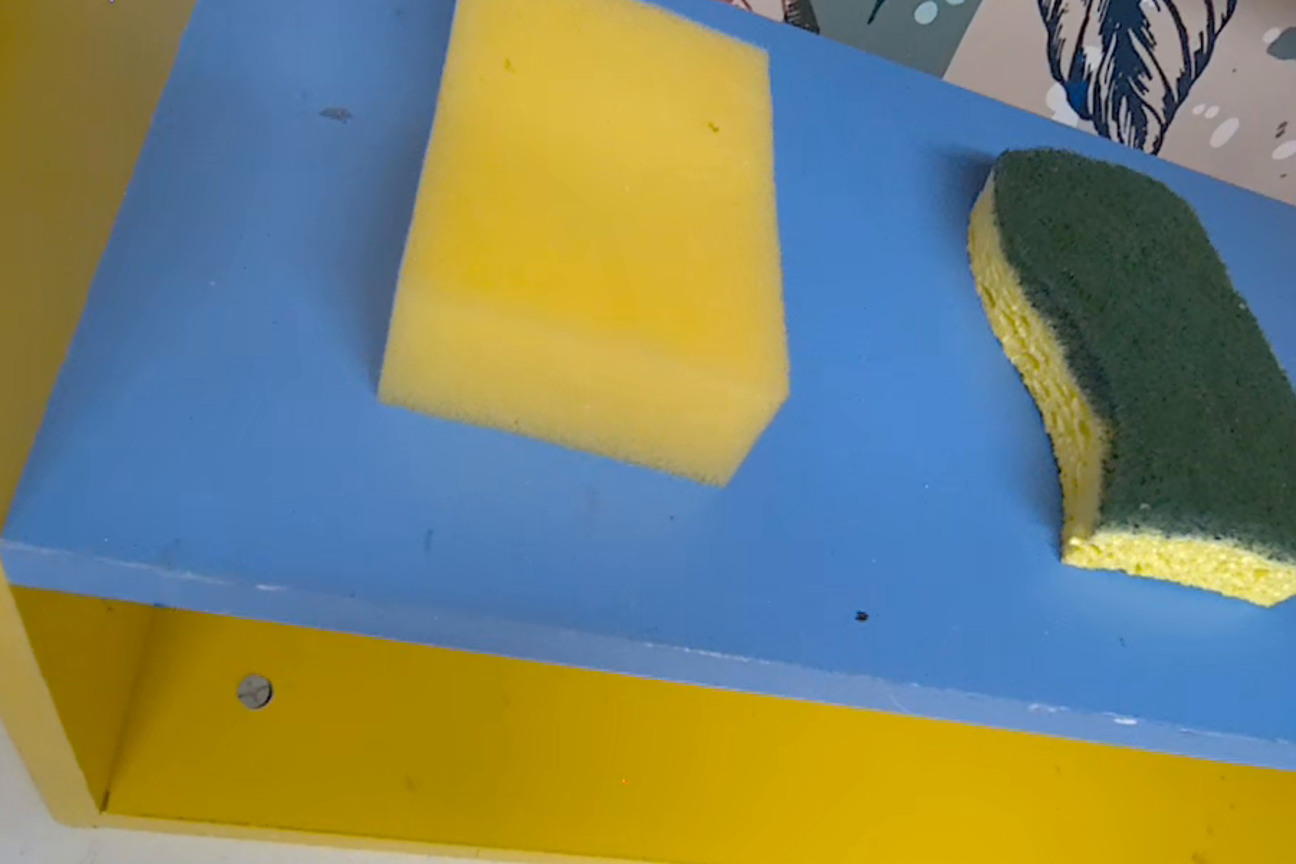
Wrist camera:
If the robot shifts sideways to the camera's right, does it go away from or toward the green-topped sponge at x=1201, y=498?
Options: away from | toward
toward

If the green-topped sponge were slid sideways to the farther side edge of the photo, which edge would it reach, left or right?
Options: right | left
left

